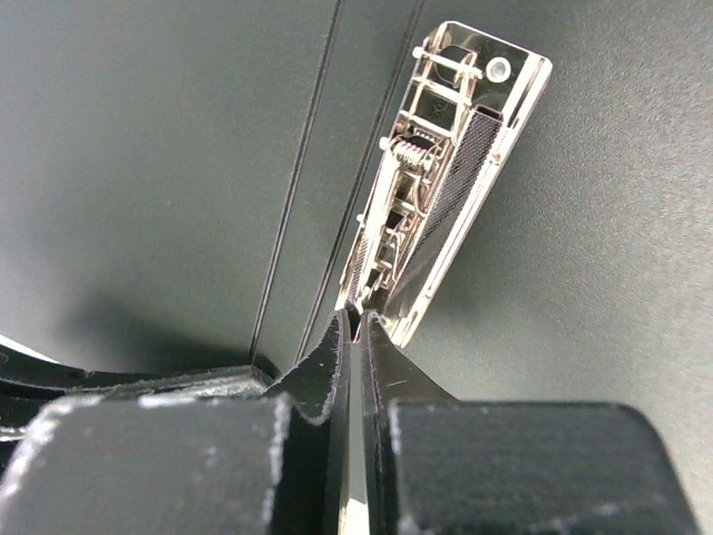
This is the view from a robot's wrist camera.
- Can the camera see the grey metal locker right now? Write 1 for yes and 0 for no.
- 0
- Which of point <665, 240> and point <169, 406> is at the front, depth-wise?
- Point <169, 406>.
- Next, the distance between point <54, 284> and point <94, 108>.
- 10 cm.
